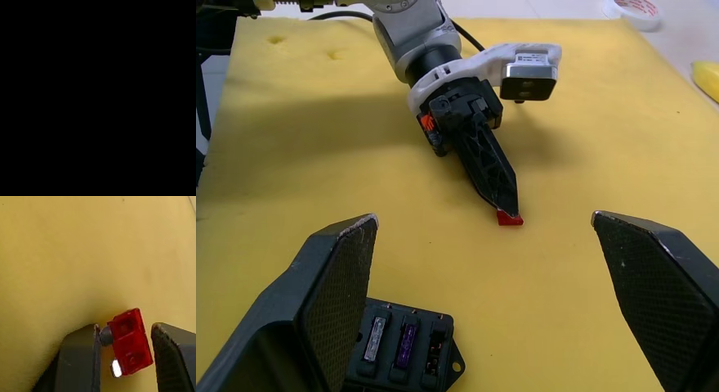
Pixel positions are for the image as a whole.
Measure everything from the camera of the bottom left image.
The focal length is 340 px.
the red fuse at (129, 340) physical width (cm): 1.0
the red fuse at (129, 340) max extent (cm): 1.7
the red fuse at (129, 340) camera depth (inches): 3.9
